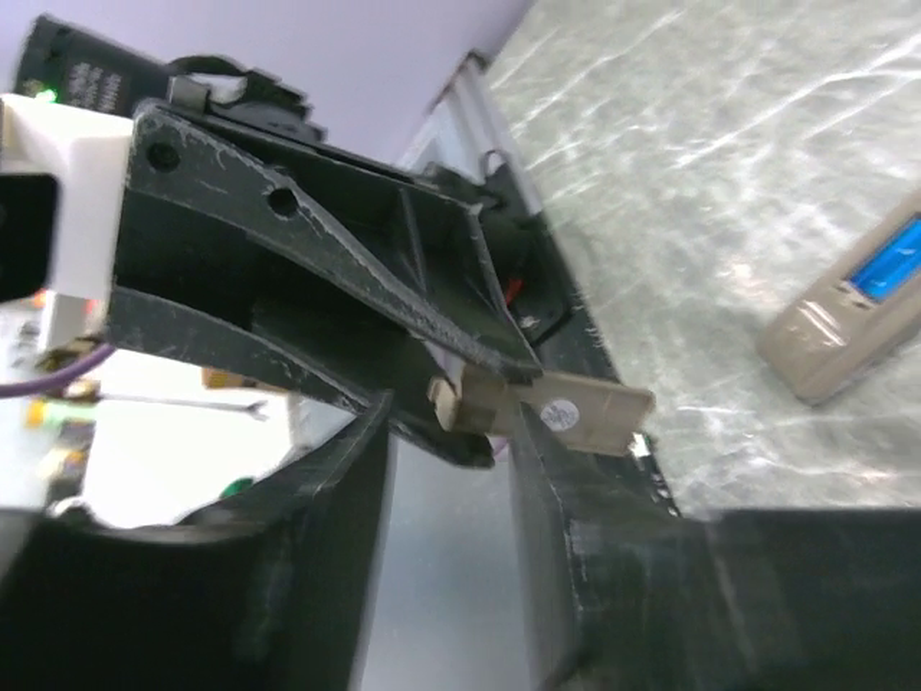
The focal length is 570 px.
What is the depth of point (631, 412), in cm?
16.0
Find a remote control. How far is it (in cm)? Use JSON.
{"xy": [849, 310], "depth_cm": 29.0}
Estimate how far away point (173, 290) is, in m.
0.172
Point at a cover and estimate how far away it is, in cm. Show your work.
Location: (590, 411)
Edge pixels: (429, 389), (642, 423)
Size in pixels = sqrt((642 - 429)^2 + (423 - 389)^2) = 216 px
True size: about 6.2 cm
Distance = focal length * true size / size in pixels = 570 * 6.2 / 216 = 16.4 cm
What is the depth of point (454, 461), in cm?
15.4
